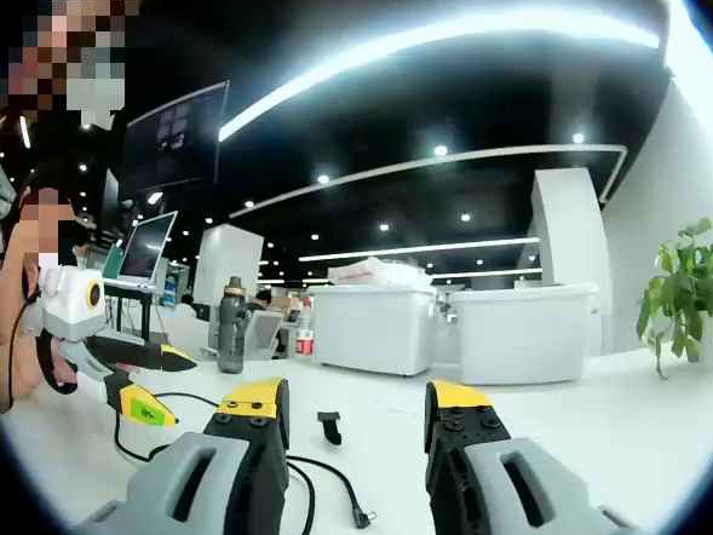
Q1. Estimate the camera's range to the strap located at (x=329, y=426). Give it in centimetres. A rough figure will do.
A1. Approximately 31 cm.

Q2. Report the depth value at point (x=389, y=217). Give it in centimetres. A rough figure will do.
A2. Maybe 425 cm.

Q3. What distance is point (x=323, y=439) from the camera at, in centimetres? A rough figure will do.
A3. It's about 27 cm away.

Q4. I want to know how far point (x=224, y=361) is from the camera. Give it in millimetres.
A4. Somewhere near 525 mm.

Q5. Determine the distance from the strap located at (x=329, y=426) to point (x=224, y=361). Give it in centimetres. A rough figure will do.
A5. I'd say 35 cm.

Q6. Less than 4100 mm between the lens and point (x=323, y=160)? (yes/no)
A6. yes

